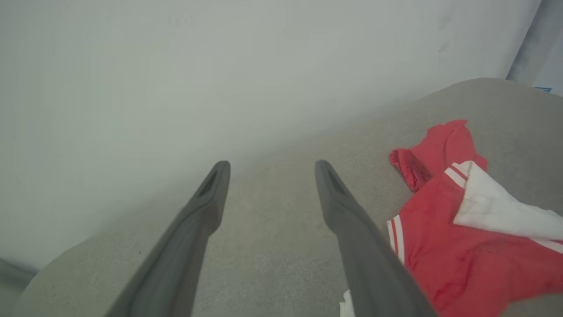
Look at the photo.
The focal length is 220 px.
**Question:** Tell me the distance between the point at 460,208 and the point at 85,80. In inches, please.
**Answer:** 23.7 in.

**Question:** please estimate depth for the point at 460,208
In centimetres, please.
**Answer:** 21.8 cm.

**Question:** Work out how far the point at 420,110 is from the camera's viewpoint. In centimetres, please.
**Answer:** 47.6 cm.

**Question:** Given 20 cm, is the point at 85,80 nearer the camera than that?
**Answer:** No.

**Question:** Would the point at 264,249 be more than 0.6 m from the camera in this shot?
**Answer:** No.

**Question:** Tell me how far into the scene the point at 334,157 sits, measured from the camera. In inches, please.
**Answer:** 15.7 in.

